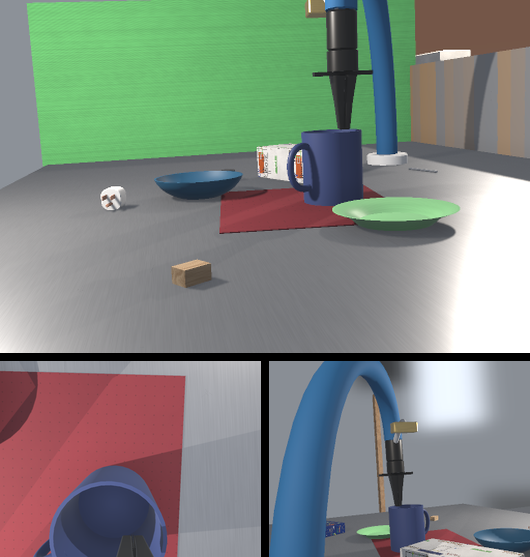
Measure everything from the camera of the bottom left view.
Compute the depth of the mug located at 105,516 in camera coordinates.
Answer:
around 28.0 cm
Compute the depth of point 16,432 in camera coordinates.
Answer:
around 27.3 cm
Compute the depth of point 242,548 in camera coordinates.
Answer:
around 29.3 cm
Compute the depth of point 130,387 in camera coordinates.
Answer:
around 27.2 cm
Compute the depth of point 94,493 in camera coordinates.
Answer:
around 27.7 cm
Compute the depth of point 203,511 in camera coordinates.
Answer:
around 28.8 cm
